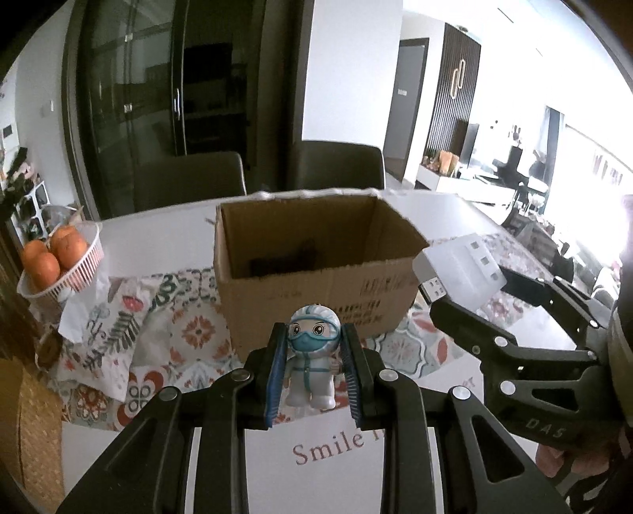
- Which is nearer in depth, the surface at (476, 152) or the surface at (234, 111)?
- That would be the surface at (234, 111).
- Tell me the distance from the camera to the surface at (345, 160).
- The surface at (345, 160) sits about 86.1 centimetres away.
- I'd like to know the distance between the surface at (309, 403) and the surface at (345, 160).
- They're about 90.5 centimetres apart.
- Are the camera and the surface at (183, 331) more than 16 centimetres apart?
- Yes
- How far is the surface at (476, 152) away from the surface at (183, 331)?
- Around 373.3 centimetres, point to point.
